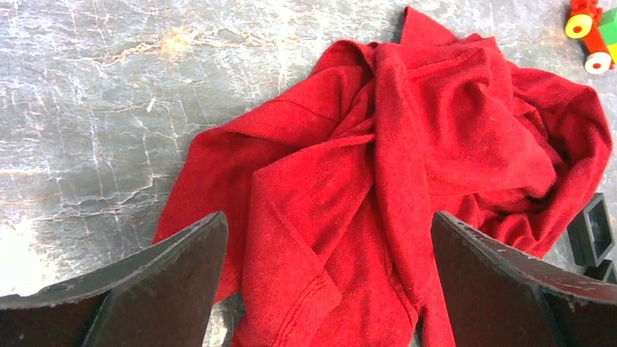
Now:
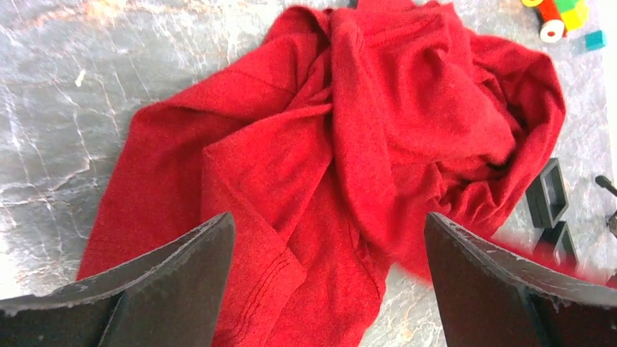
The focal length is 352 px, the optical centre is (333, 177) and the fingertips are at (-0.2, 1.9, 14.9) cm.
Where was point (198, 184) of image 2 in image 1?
[246, 205]
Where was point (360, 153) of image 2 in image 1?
[400, 183]
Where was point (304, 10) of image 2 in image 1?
[350, 44]
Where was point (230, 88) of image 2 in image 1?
[279, 116]
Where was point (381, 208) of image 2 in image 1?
[417, 237]
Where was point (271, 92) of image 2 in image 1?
[316, 120]
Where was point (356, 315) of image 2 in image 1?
[388, 342]
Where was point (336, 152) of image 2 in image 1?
[376, 180]
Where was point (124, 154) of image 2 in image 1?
[182, 174]
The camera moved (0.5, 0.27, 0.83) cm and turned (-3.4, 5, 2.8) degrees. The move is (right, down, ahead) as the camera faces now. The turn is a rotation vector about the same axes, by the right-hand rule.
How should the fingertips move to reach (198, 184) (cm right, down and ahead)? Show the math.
In image 1: (246, 205)
Lens distortion: small
With the camera's turn undone = (246, 205) rotated by (3.4, -5, -2.8) degrees = (214, 190)
Shift in x = 214 - 198 = 16 px
Pixels from centre = 214 - 333 = -119 px
Depth = (focal length * move right - pixels from centre * move ahead) / shift = (352 * 0.5 - (-119) * 0.83) / 16 = (176 - (-98.77)) / 16 = 274.77 / 16 = 17.2 cm
Right of the camera = (x - centre x) * depth / focal length = (198 - 333) * 17.2 / 352 = -6.6 cm
Down from the camera = (y - centre y) * depth / focal length = (184 - 177) * 17.2 / 352 = 0.3 cm
From the fingertips = (right, down, depth) - fingertips = (-6.6, 0.3, 17.2) - (-0.2, 1.9, 14.9) = (-6.4, -1.6, 2.3) cm
Is that point where the fingertips would close? no
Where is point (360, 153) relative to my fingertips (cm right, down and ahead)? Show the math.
In image 1: (400, 183)
Lens distortion: small
With the camera's turn undone = (400, 183) rotated by (3.4, -5, -2.8) degrees = (368, 160)
Shift in x = 368 - 360 = 8 px, too small to triangulate
Depth by eye ~ 20.1 cm
Right of the camera = (x - centre x) * depth / focal length = (360 - 333) * 20.1 / 352 = 1.5 cm
Down from the camera = (y - centre y) * depth / focal length = (153 - 177) * 20.1 / 352 = -1.4 cm
From the fingertips = (right, down, depth) - fingertips = (1.5, -1.4, 20.1) - (-0.2, 1.9, 14.9) = (1.7, -3.3, 5.2) cm
Is that point where the fingertips would close? no
